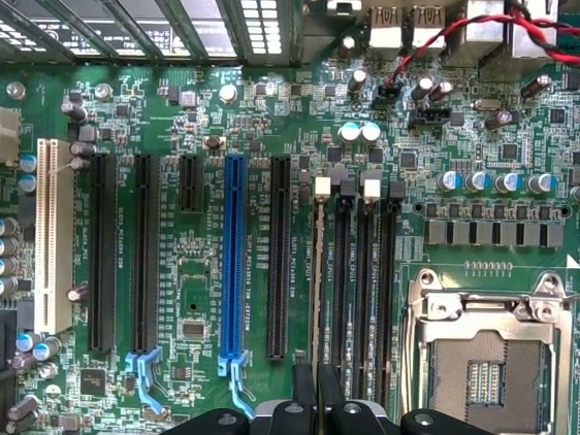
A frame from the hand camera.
At what distance from the camera does the empty metal processor socket at <492, 362> appear? Tell me briefly.
Answer: That's 0.184 meters.
Work out how far the thin dark-green ram stick at <317, 271> is from the camera's viewpoint. Tell me briefly.
Answer: 0.184 meters, roughly.
Estimate the camera's range to point <324, 360>. Tell me briefly.
Answer: Around 0.186 meters.
I want to know how far point <513, 280> is from the camera. Tell me briefly.
Answer: 0.186 meters or so.
What is the distance between the thin dark-green ram stick at <317, 271> and the empty metal processor socket at <492, 362>, measured point to point? Tell me briefly.
Answer: ~0.090 meters
